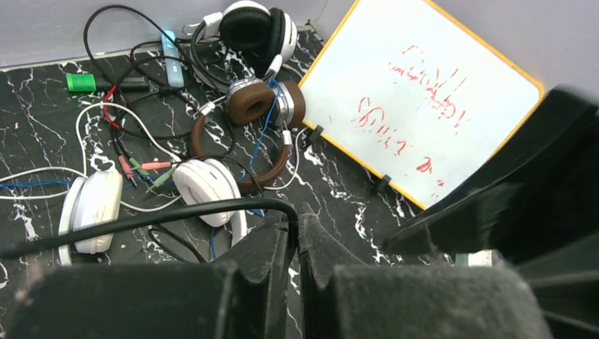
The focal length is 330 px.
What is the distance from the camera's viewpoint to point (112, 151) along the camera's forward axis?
0.429 metres

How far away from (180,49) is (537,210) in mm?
537

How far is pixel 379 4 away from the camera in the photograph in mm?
531

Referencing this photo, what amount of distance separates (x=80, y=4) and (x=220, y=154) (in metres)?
0.278

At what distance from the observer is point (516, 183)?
164 mm

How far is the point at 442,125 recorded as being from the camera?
22.10 inches

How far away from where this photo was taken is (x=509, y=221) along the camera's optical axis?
0.183 m

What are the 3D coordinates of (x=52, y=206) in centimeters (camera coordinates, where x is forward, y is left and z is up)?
(36.7, 28.3, -4.2)

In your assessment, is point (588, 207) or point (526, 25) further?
point (526, 25)

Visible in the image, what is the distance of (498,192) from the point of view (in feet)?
0.543

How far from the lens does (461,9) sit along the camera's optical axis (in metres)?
0.589

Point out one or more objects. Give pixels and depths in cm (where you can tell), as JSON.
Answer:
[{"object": "thin black cord", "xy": [136, 219]}, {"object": "brown-cupped headphones", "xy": [251, 101], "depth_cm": 49.8}, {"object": "white headphones", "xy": [204, 189], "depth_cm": 38.2}]

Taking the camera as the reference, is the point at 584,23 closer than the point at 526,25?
Yes

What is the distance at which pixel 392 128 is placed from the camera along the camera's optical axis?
0.570 m

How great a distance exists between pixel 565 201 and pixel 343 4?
28.85 inches

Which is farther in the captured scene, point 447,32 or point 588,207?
point 447,32

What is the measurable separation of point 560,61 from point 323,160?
0.413 metres

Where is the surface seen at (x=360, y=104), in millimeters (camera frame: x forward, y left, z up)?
(566, -106, 114)
